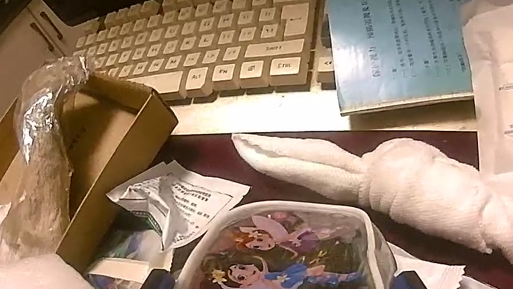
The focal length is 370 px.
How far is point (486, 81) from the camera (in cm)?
19.5
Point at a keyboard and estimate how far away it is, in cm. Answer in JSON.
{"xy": [215, 31], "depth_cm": 30.2}
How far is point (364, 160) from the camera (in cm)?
19.2
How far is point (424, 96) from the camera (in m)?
0.212
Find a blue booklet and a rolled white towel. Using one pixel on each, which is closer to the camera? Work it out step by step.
Blue booklet: at (396, 37), depth ≈ 22.6 cm
Rolled white towel: at (414, 188), depth ≈ 16.7 cm
Depths: 16.7 < 22.6
Answer: rolled white towel
